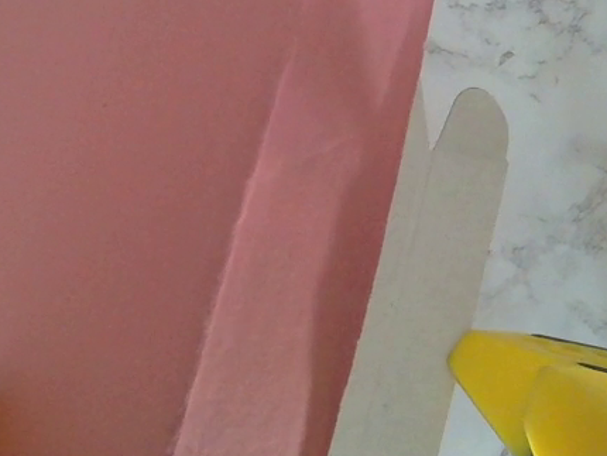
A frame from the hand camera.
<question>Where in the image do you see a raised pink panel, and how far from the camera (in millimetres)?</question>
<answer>[148, 209], 81 mm</answer>
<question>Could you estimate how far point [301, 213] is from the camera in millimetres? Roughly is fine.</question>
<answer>about 77 mm</answer>
